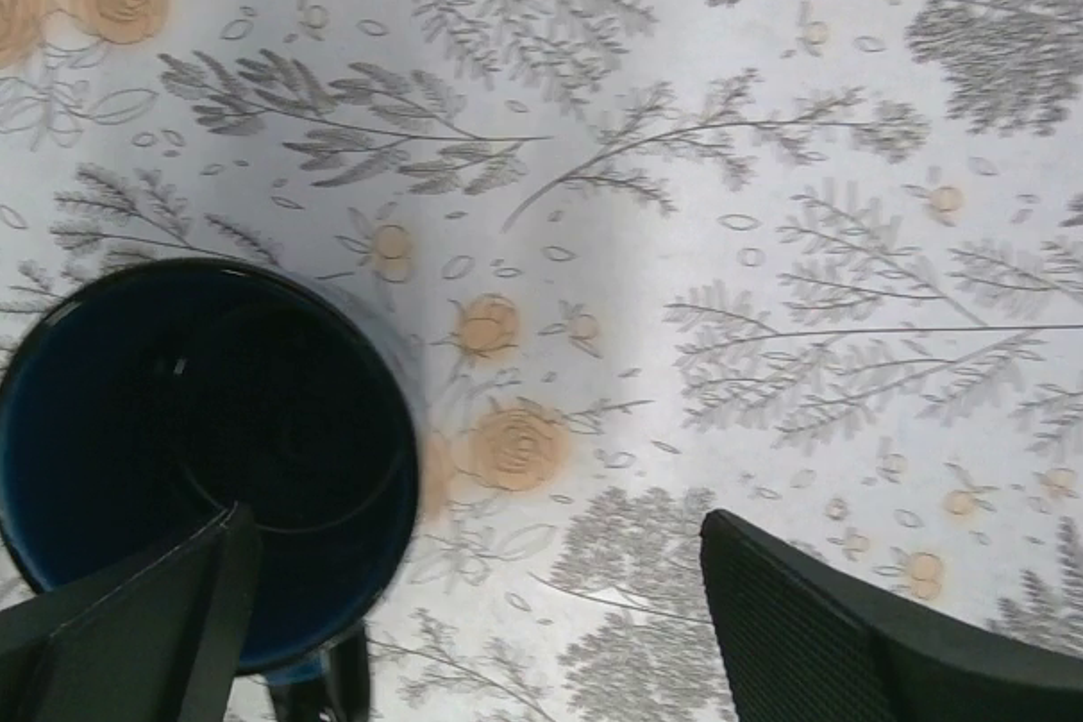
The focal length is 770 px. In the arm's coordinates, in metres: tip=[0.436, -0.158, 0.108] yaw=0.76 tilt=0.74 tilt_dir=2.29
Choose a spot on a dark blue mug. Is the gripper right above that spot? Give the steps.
Dark blue mug: at (211, 386)
Spot straight below the gripper: (466, 439)
Error right in the picture: about -0.077 m
Error up in the picture: about 0.016 m
Picture right, in the arm's axes = (cos(yaw), sin(yaw)) = (cos(0.76), sin(0.76)) = (0.725, 0.689)
Picture up, in the arm's axes = (-sin(yaw), cos(yaw)) = (-0.689, 0.725)
Move = error right * picture right + error up * picture up = -0.077 * (0.725, 0.689) + 0.016 * (-0.689, 0.725) = (-0.067, -0.041) m
Target = tip + move = (0.436, -0.158) + (-0.067, -0.041) = (0.369, -0.199) m
Distance to move = sqrt((-0.067)^2 + (-0.041)^2) = 0.079 m
Lined up (within 0.02 m)? 0.079 >= 0.02, so no
